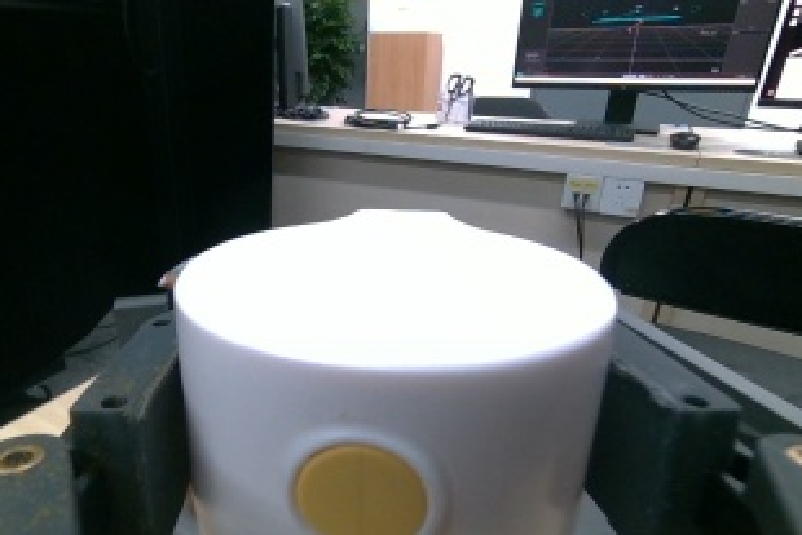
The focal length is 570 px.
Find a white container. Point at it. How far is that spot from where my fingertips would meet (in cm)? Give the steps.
Where the fingertips would meet: pixel (368, 343), depth ≈ 11.2 cm
White container: pixel (397, 334), depth ≈ 6.5 cm
Ahead = object depth - fingertip depth = 6.5 - 11.2 = -4.7 cm
Right of the fingertips ≈ -0.1 cm
Down from the fingertips ≈ -0.4 cm
Straight-line distance = √(ahead² + right² + down²) = √((-4.7)² + (-0.1)² + (-0.4)²) = 4.7 cm
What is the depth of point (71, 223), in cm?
140.7
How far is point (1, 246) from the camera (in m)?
1.263
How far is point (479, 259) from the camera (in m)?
0.086
